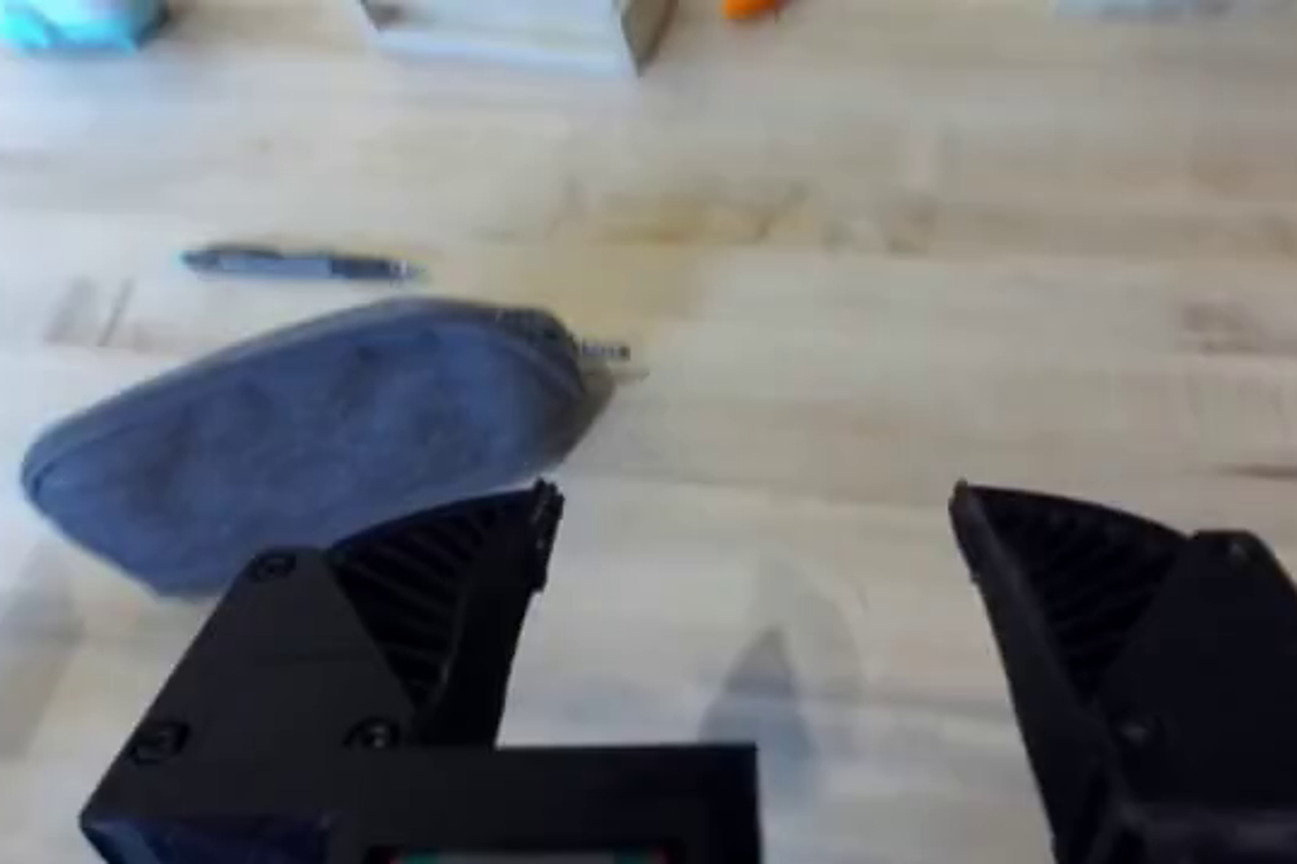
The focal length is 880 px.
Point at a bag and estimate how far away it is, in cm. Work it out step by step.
Position in the image: (304, 434)
Edges: (57, 529), (580, 340)
Size in the image = √((580 - 57)² + (529 - 340)²) = 556 px
Real size ≈ 23.6 cm
Distance from the camera = focal length × real size / size in the image = 880 × 23.6 / 556 = 37.4 cm
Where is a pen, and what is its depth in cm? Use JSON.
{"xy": [299, 265], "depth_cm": 48.9}
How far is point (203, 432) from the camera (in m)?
0.367
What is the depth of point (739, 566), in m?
0.393
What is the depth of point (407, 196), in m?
0.504
